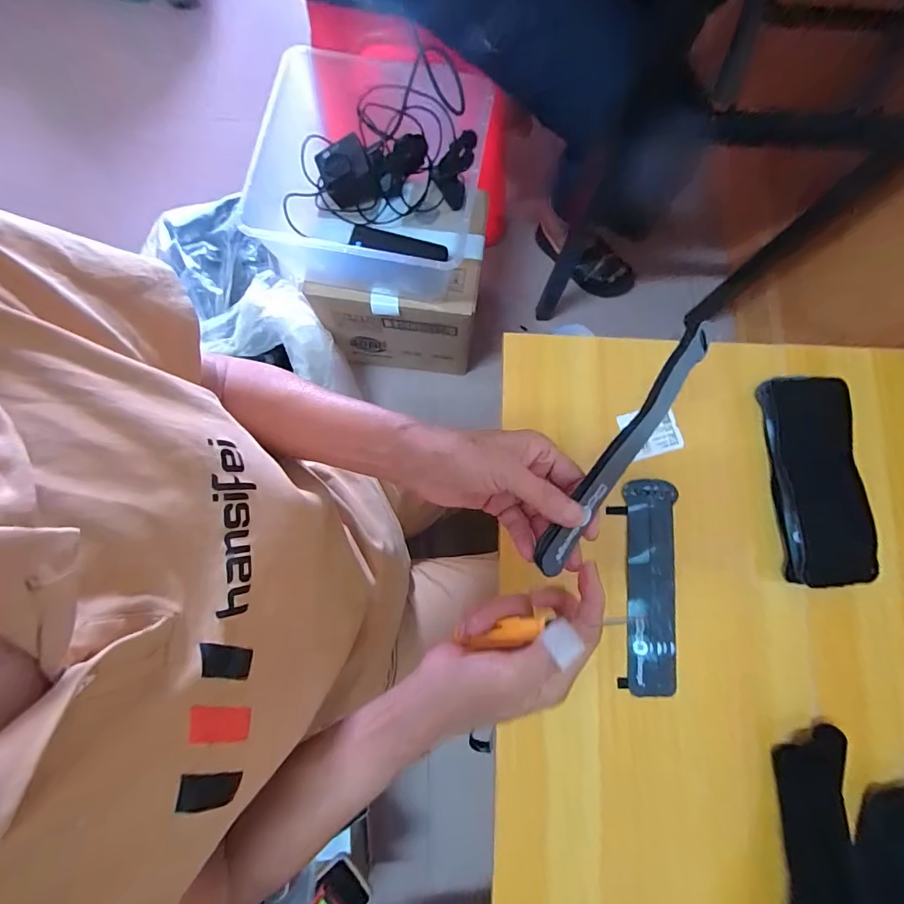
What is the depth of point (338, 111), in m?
0.581
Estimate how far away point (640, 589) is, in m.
0.409
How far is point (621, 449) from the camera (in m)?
0.271
